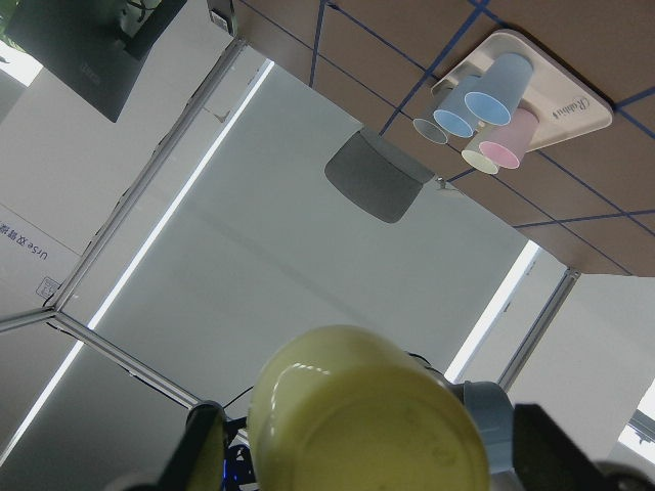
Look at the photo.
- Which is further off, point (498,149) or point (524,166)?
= point (524,166)
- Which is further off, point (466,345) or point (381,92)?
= point (466,345)
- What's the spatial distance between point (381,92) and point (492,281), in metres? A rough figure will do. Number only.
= 1.7
